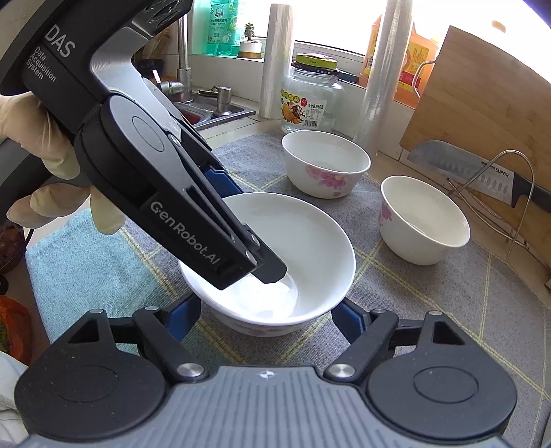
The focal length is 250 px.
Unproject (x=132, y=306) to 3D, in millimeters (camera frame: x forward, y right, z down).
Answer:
(171, -102, 54)

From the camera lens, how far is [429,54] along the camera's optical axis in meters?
0.281

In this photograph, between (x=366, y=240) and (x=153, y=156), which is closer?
(x=153, y=156)

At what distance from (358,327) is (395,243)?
6.01 inches

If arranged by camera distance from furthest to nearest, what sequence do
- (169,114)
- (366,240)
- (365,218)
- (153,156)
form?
1. (365,218)
2. (366,240)
3. (169,114)
4. (153,156)

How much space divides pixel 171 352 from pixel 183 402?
22 mm

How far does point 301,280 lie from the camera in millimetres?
171

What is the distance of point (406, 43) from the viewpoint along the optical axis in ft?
0.817

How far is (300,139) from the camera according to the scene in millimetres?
315

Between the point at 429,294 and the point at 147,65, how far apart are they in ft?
3.234

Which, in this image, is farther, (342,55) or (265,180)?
(342,55)

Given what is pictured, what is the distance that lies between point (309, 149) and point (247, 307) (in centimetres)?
24.1

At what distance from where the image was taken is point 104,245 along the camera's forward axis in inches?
8.37

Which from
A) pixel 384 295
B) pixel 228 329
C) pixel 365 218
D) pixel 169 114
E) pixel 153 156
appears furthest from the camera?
pixel 365 218

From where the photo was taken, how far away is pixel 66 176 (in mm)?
83

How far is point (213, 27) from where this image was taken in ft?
1.790

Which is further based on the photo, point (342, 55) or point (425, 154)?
point (342, 55)

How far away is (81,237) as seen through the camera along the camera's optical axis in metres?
0.215

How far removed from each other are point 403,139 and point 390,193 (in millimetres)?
143

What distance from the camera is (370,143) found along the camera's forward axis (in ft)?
1.225

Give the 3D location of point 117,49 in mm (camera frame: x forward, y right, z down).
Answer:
(75, -65, -81)

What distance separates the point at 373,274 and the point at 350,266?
0.344 ft

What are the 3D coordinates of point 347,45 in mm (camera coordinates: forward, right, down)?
(474, 199, -465)
